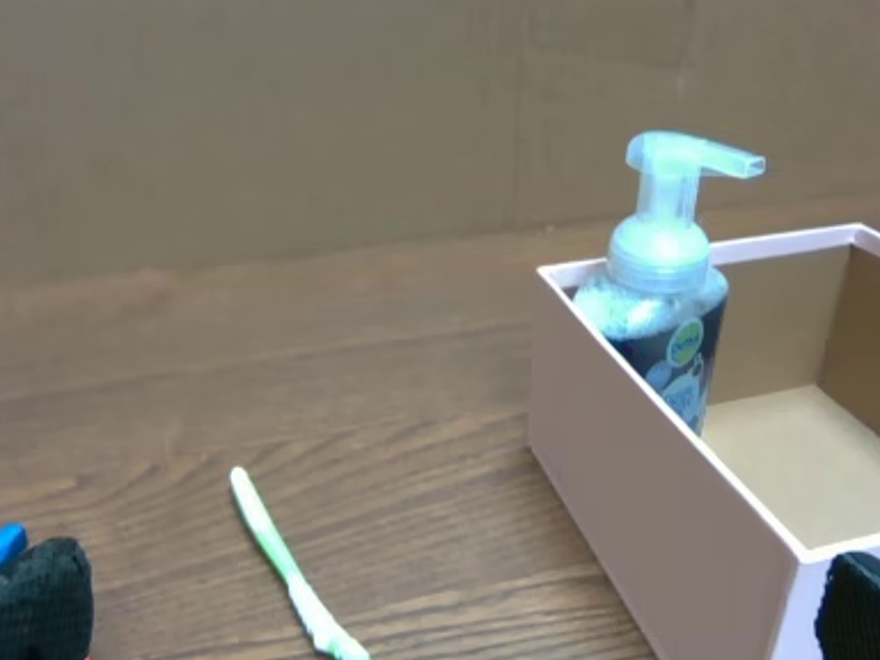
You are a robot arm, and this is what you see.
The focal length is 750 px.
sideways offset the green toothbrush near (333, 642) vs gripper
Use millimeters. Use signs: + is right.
-47
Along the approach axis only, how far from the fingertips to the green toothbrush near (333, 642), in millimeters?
123
